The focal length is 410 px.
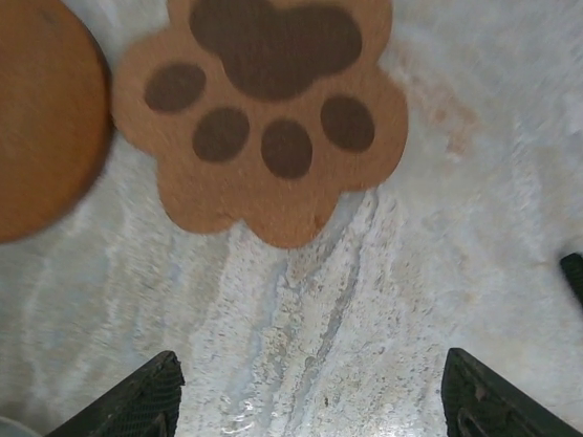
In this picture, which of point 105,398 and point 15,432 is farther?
point 15,432

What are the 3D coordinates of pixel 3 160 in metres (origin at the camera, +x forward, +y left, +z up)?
(0.159, 0.110, 0.022)

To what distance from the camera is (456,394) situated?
0.278 ft

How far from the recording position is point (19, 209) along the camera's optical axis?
15.9 centimetres

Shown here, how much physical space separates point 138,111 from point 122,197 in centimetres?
3.5

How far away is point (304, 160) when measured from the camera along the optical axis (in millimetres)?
165

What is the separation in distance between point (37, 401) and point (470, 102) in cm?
22.0

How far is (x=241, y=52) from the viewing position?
0.538 ft

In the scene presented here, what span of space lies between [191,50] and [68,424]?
0.14 metres

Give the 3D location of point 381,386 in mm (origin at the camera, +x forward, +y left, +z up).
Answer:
(172, -38, -71)

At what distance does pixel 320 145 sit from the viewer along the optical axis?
0.16 meters

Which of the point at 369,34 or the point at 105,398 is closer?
the point at 105,398

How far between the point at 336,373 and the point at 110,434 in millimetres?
122

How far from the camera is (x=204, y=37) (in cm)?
16.4

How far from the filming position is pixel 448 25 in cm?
16.9

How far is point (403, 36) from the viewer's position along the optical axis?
169 millimetres

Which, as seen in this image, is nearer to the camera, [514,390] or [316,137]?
[514,390]
